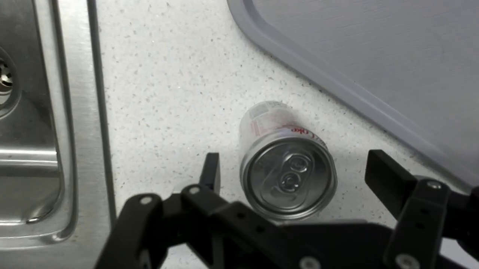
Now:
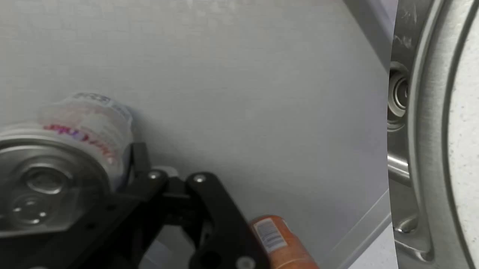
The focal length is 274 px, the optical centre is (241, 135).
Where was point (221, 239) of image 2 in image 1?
on the gripper
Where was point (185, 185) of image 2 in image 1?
on the gripper
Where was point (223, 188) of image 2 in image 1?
on the gripper
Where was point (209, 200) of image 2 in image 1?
on the gripper
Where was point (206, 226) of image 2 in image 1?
on the gripper
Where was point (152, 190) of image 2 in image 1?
on the gripper
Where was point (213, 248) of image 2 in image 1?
on the gripper
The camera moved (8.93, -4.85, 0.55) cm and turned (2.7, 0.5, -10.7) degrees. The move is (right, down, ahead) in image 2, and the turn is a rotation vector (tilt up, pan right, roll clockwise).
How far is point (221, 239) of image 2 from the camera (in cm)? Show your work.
Match in image 1: it moves with the camera, so can't triangulate
Estimated depth ≈ 9.0 cm
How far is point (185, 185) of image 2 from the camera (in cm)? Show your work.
Match in image 1: it moves with the camera, so can't triangulate
Estimated depth ≈ 12.4 cm
